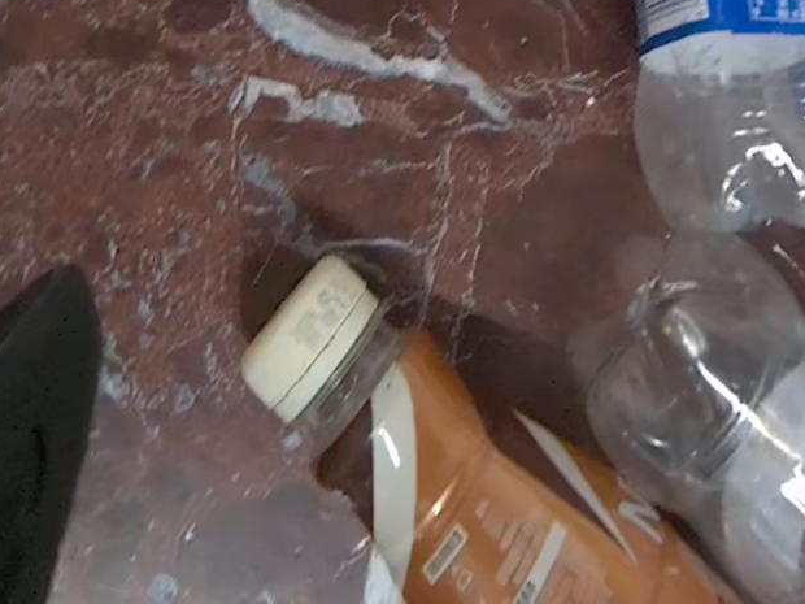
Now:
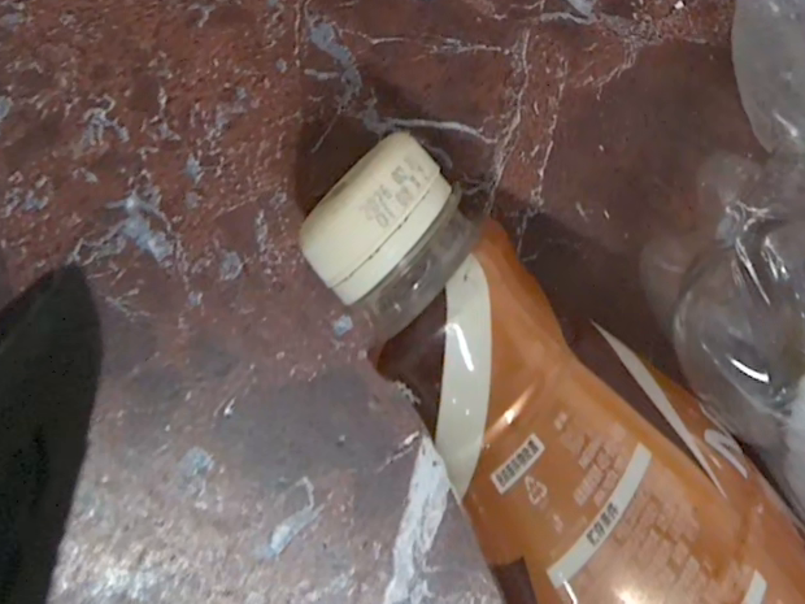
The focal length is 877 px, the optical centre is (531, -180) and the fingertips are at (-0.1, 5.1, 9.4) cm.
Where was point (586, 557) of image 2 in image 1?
out of view
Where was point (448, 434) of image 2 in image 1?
[383, 533]
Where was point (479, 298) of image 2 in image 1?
[402, 402]
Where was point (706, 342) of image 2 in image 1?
[617, 419]
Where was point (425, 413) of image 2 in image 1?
[363, 517]
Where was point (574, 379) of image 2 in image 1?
[495, 469]
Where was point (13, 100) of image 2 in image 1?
out of view
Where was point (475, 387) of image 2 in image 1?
[403, 486]
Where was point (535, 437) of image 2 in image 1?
[458, 526]
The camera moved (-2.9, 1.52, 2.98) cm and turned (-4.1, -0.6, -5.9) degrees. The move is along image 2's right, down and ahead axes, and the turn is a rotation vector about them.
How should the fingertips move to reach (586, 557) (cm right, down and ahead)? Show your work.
Same point in image 1: out of view, so can't triangulate
Estimated depth ≈ 16.9 cm
Right of the camera ≈ 1.1 cm
Down from the camera ≈ 13.3 cm
Offset = (right, down, depth) - fingertips = (1.1, 13.3, 16.9) - (-0.1, 5.1, 9.4) = (1.2, 8.2, 7.5) cm
Is that point where the fingertips would close? no
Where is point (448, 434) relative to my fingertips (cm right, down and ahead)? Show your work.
Same point in image 1: (383, 533)
Lens distortion: small
Corrected for the turn = (383, 533) rotated by (4.1, 0.6, 5.9) degrees = (334, 416)
Parallax in x = 334 - 448 = -114 px
Pixels from centre = 334 - 531 = -197 px
Depth = (focal length * move right - pixels from centre * move ahead) / parallax = (877 * (-2.9) - (-197) * 2.98) / (-114) = (-2543.3 - (-587.06)) / (-114) = -1956.24 / (-114) = 17.2 cm
Right of the camera ≈ -1.6 cm
Down from the camera ≈ 11.3 cm
Offset = (right, down, depth) - fingertips = (-1.6, 11.3, 17.2) - (-0.1, 5.1, 9.4) = (-1.5, 6.2, 7.8) cm
Is that point where the fingertips would close? no
